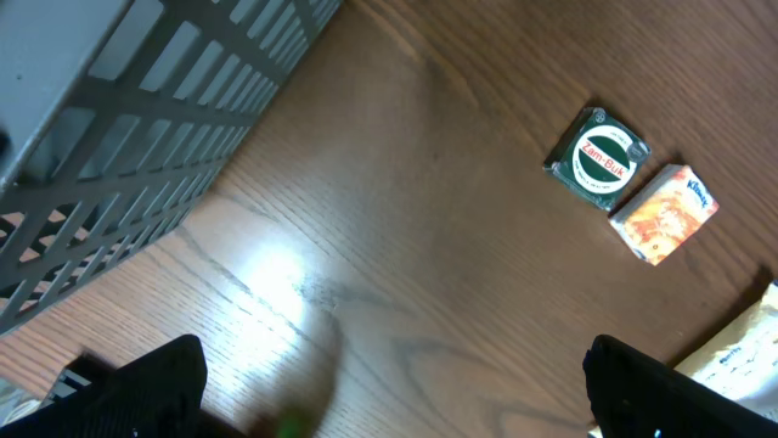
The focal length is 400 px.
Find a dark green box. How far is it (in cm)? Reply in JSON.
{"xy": [598, 156], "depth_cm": 32.6}
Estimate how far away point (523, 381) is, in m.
0.379
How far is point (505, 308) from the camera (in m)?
0.367
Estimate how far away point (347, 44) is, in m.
0.327
